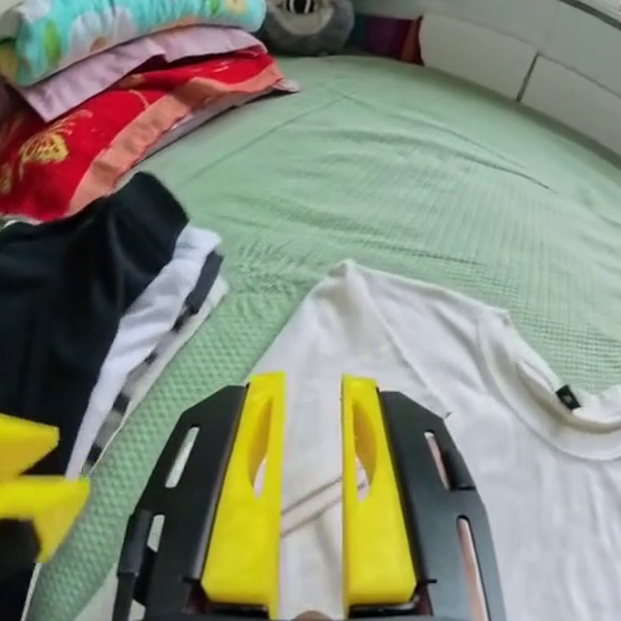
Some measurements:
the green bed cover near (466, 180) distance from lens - 21.5 inches
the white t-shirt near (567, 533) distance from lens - 7.8 inches
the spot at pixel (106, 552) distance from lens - 7.1 inches
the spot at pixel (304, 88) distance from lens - 32.8 inches
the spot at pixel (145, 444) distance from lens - 9.3 inches
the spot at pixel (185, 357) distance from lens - 11.3 inches
